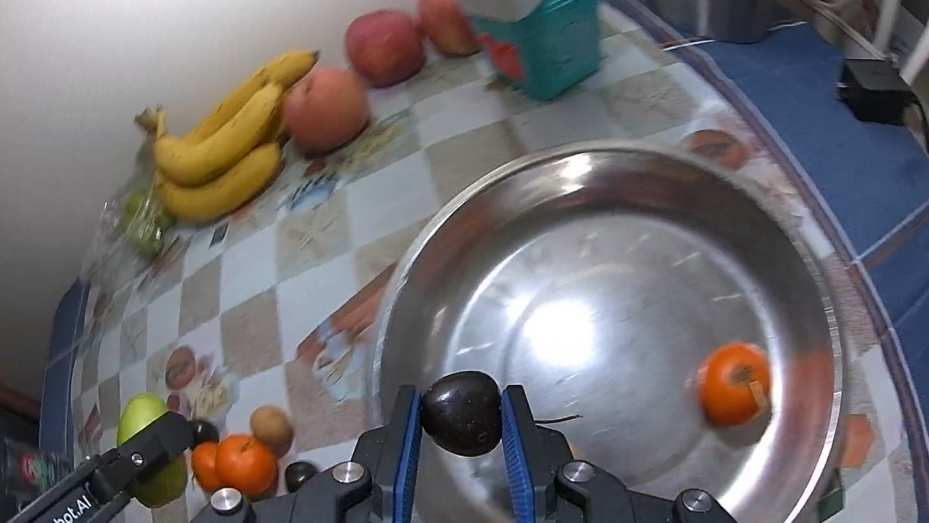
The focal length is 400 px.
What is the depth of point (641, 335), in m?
0.185
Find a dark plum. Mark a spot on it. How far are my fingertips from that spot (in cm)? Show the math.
Where the fingertips would meet: pixel (459, 405), depth ≈ 12.9 cm
Dark plum: pixel (461, 412), depth ≈ 11.6 cm
Forward = object depth − fingertip depth = 11.6 − 12.9 = -1.3 cm
Right of the fingertips ≈ 0.0 cm
Down from the fingertips ≈ -0.2 cm
Total distance = √(forward² + right² + down²) = √((-1.3)² + 0.0² + (-0.2)²) = 1.3 cm
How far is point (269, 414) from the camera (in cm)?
21.5
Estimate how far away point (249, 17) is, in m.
0.297
